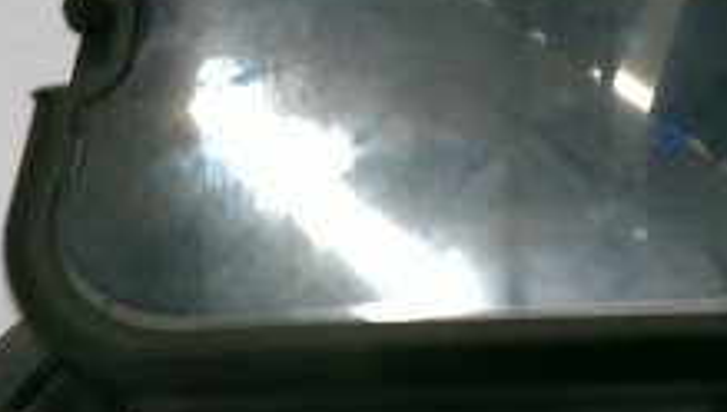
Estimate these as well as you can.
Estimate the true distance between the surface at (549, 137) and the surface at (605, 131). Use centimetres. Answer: Straight line: 0.5 centimeters.
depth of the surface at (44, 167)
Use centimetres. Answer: Its depth is about 6.6 centimeters.
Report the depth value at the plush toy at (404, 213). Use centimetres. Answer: This image doesn't seem to have a plush toy in it.
